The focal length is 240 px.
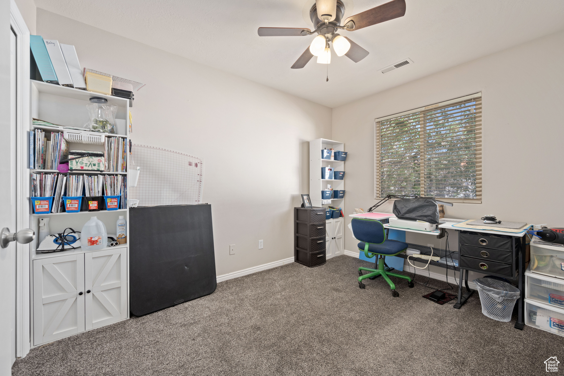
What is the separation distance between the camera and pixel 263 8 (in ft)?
6.41

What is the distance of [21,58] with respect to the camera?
63.9 inches

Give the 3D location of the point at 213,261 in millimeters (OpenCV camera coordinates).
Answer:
(-759, 809, 2635)

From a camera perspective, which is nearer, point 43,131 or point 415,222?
point 43,131

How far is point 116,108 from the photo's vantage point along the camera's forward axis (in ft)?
7.00

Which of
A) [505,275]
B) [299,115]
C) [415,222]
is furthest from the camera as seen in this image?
[299,115]

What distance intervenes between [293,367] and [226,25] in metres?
2.75

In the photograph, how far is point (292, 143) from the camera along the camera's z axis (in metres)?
3.71

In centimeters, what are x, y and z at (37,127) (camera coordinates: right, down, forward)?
(-178, -44, 175)

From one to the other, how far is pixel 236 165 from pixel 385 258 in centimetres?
239

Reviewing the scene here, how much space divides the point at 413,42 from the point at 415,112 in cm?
108

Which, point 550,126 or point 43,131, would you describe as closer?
point 43,131

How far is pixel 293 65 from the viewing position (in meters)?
2.30

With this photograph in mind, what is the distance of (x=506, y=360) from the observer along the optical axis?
1.59m

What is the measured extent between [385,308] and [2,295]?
2524 mm

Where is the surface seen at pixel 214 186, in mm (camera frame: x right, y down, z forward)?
(-809, -16, 2867)

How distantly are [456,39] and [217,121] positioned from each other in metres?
2.63

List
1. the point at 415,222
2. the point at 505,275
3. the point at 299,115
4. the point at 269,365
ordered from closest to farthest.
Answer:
the point at 269,365, the point at 505,275, the point at 415,222, the point at 299,115

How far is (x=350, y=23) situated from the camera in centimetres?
173

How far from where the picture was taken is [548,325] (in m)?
1.88

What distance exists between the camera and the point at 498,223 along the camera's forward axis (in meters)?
2.28

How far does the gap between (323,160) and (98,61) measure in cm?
298

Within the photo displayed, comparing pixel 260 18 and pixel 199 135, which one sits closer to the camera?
pixel 260 18
